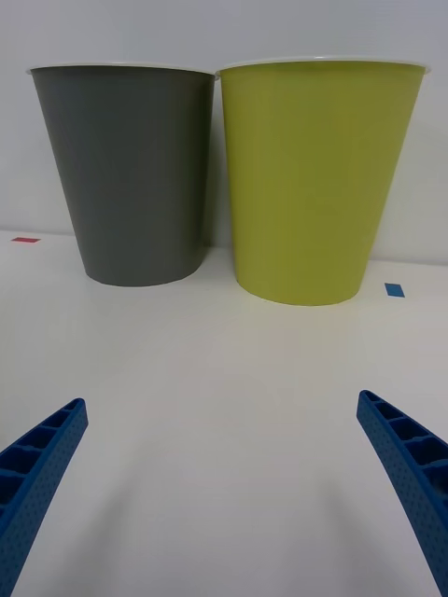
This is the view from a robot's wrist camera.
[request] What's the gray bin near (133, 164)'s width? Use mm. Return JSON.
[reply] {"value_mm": 163}
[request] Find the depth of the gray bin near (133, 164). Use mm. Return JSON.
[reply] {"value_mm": 368}
